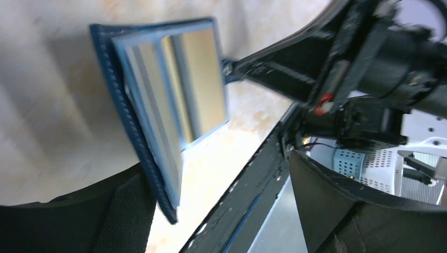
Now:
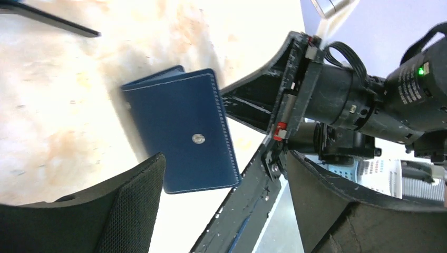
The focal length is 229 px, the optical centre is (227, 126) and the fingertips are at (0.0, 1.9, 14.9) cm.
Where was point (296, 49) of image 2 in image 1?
[359, 5]
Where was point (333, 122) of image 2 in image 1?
[385, 95]
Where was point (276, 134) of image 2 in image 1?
[319, 106]
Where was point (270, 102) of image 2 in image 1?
[314, 70]
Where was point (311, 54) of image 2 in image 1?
[382, 10]
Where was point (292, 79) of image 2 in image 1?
[350, 42]
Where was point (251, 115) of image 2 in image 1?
[289, 84]
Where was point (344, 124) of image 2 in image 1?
[398, 98]
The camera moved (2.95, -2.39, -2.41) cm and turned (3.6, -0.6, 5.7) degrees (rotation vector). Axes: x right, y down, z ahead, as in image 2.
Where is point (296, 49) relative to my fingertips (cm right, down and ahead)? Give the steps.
Same point in image 1: (359, 5)
Lens distortion: small
Without the rotation = (359, 5) rotated by (-3.6, 0.6, -5.7) degrees = (346, 10)
Shift in x = 346 - 296 = 50 px
Pixels from centre = 346 - 227 = 119 px
Depth = (focal length * move right - pixels from centre * move ahead) / shift = (229 * 2.95 - 119 * (-2.41)) / 50 = (675.55 - (-286.79)) / 50 = 962.34 / 50 = 19.2 cm
Right of the camera = (x - centre x) * depth / focal length = (296 - 227) * 19.2 / 229 = 5.8 cm
Down from the camera = (y - centre y) * depth / focal length = (49 - 126) * 19.2 / 229 = -6.5 cm
Offset = (right, down, depth) - fingertips = (5.8, -6.5, 19.2) - (0.0, 1.9, 14.9) = (5.8, -8.4, 4.3) cm
Between the fingers? no
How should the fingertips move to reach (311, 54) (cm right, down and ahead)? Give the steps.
Same point in image 1: (382, 10)
Lens distortion: small
Without the rotation = (382, 10) rotated by (-3.6, 0.6, -5.7) degrees = (369, 12)
Shift in x = 369 - 311 = 58 px
Pixels from centre = 369 - 227 = 142 px
Depth = (focal length * move right - pixels from centre * move ahead) / shift = (229 * 2.95 - 142 * (-2.41)) / 58 = (675.55 - (-342.22)) / 58 = 1017.77 / 58 = 17.5 cm
Right of the camera = (x - centre x) * depth / focal length = (311 - 227) * 17.5 / 229 = 6.4 cm
Down from the camera = (y - centre y) * depth / focal length = (54 - 126) * 17.5 / 229 = -5.5 cm
Offset = (right, down, depth) - fingertips = (6.4, -5.5, 17.5) - (0.0, 1.9, 14.9) = (6.4, -7.4, 2.6) cm
Between the fingers? no
